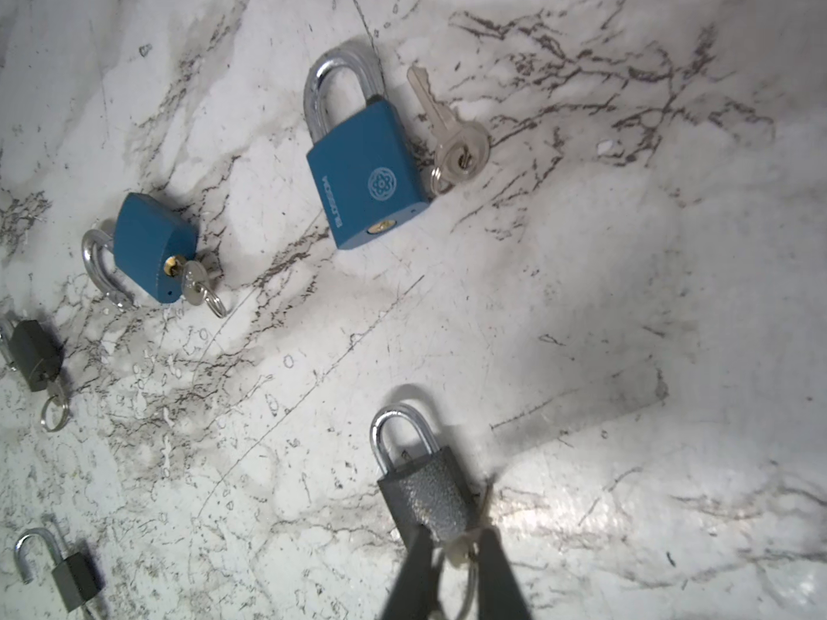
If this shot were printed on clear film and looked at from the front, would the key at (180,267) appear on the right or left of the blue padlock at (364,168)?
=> Left.
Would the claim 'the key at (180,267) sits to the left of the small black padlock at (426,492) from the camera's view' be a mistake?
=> No.
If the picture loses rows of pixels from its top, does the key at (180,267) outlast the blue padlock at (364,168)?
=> Yes.
